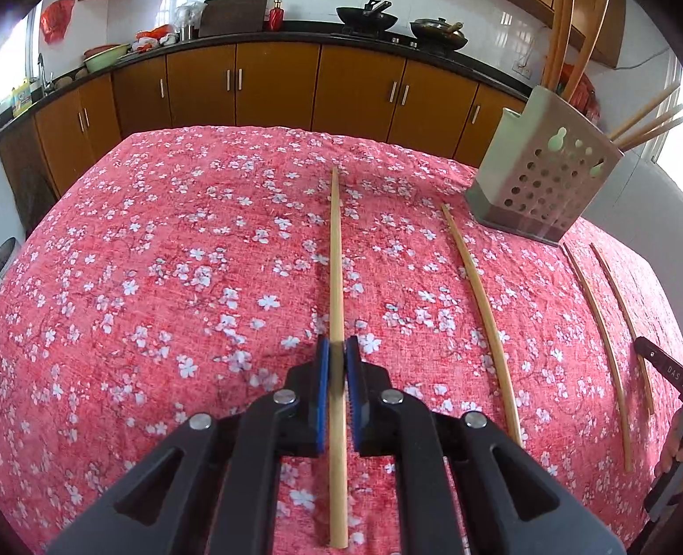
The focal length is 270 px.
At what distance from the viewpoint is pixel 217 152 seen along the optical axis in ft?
0.766

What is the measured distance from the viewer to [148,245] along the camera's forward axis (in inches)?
5.83

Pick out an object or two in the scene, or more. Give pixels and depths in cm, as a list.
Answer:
- long pale bamboo chopstick (336, 256): 16.3 cm

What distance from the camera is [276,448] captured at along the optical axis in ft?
0.198

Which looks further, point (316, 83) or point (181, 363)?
point (316, 83)

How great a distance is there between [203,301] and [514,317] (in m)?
0.198

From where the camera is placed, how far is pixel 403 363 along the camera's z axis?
0.130m

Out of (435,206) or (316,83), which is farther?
(316,83)

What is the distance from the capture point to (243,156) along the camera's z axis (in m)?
0.233

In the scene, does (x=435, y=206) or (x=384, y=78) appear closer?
(x=435, y=206)

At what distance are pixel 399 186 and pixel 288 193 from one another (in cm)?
10.3

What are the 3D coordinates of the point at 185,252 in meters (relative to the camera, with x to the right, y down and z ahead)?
(-0.098, -0.016, 0.150)

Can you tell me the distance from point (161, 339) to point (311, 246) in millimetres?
105

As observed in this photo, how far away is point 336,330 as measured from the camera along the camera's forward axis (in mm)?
131

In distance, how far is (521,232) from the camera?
0.745ft

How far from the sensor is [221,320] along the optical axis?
0.418ft

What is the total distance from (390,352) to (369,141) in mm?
256

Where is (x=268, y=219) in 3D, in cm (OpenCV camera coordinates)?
(-5.0, -4.0, 18.0)
